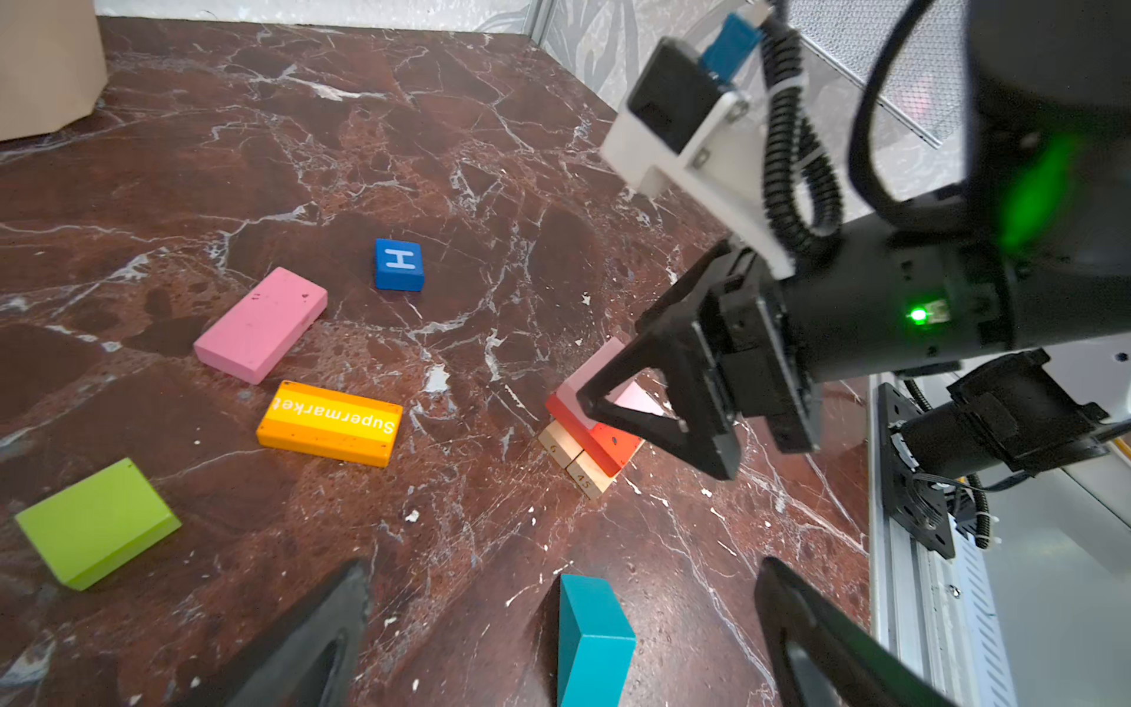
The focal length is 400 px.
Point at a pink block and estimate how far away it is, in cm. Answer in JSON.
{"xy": [261, 327], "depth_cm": 20.7}
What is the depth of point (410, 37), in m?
0.490
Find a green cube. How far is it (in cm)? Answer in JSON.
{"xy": [103, 528], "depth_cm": 14.4}
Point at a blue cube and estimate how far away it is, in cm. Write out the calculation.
Position in the image: (398, 256)
Edges: (398, 290), (401, 241)
Span in pixels = √((401 - 398)² + (290 - 241)²) = 49 px
Physical span ≈ 3.3 cm
Distance = focal length · physical span / span in pixels = 400 · 3.3 / 49 = 26.9 cm
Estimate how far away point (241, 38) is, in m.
0.351
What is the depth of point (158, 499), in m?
0.154
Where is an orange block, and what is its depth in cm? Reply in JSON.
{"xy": [327, 423], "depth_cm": 19.6}
